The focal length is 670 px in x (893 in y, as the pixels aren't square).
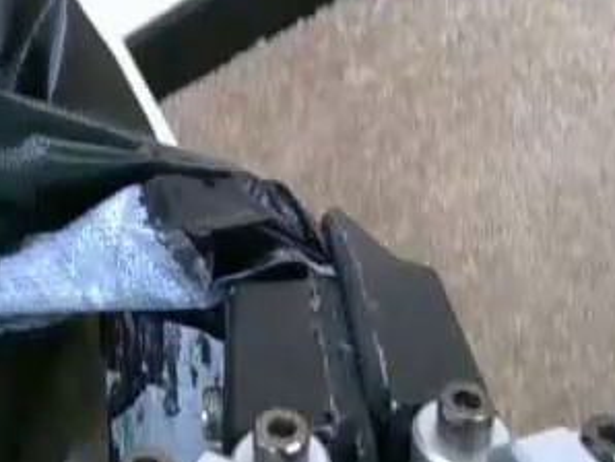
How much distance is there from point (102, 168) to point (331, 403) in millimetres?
63

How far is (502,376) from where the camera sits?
36.0cm

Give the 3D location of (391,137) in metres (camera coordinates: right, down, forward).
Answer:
(0.054, -0.046, 0.450)

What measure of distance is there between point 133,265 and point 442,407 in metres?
0.06

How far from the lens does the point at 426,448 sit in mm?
89

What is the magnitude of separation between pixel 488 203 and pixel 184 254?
31.0cm

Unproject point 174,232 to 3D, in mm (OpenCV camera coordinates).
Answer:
(-25, 0, 125)

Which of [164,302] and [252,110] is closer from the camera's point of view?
[164,302]

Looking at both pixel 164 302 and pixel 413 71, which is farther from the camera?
pixel 413 71

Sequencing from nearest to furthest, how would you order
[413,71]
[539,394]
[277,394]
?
1. [277,394]
2. [539,394]
3. [413,71]

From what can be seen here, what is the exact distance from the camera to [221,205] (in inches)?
5.18

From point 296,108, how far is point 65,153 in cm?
36.7

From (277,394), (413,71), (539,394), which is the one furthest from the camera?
(413,71)

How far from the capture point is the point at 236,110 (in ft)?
1.68

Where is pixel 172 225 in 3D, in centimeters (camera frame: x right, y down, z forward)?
(-2.6, -0.1, 12.5)

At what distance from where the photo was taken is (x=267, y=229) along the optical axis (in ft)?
0.43

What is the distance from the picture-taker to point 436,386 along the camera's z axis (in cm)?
9.8

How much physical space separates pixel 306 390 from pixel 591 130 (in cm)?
34.6

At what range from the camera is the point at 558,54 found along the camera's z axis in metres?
0.43

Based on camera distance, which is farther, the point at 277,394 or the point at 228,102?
the point at 228,102

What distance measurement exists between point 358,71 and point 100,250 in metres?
0.38

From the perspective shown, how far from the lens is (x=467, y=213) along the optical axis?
1.337 ft

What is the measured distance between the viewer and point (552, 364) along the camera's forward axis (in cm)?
35.4
